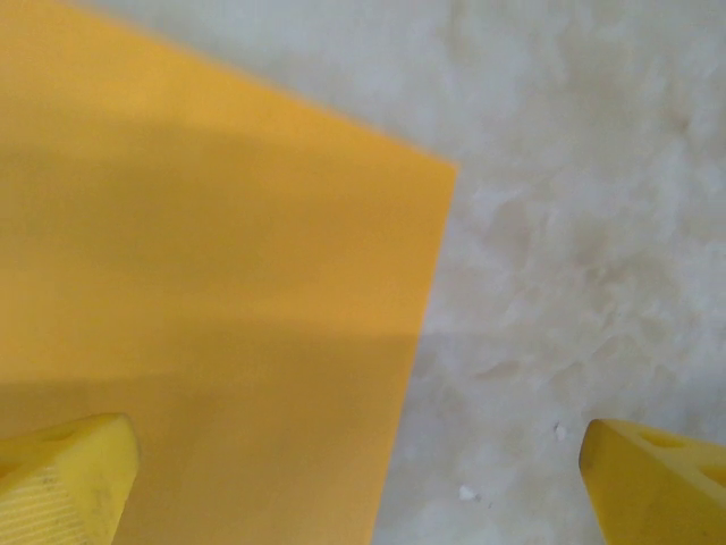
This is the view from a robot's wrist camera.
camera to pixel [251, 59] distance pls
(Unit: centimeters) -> 12.1 centimeters
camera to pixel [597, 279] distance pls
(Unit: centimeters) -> 18.8 centimeters
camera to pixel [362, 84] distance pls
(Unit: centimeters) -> 13.6 centimeters
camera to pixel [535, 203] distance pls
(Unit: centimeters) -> 17.0 centimeters
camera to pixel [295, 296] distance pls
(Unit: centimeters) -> 13.1 centimeters
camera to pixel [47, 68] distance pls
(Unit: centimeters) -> 10.2 centimeters
